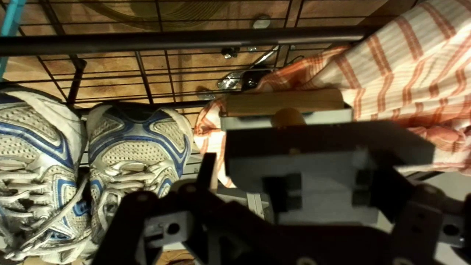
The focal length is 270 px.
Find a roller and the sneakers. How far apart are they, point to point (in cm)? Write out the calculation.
Roller: pixel (253, 102), depth ~ 25.4 cm
Sneakers: pixel (137, 151), depth ~ 24.1 cm
Offset in the image plane ~ 11.4 cm
Depth offset = 25.4 - 24.1 = 1.3 cm
Distance = sqrt(offset in the image plane**2 + depth offset**2) = sqrt(11.4**2 + 1.3**2) = 11.5 cm
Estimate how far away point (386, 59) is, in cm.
23.5
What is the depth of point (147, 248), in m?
0.094
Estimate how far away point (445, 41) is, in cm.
23.1
